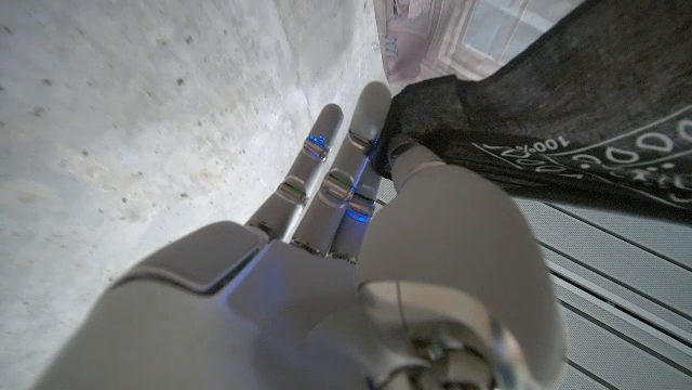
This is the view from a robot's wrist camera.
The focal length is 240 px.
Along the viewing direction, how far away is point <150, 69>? 0.332 meters
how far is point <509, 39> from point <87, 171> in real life 0.697 meters
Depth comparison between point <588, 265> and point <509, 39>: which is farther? Point <588, 265>
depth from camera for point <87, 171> 0.319 meters
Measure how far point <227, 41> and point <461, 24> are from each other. 0.453 meters
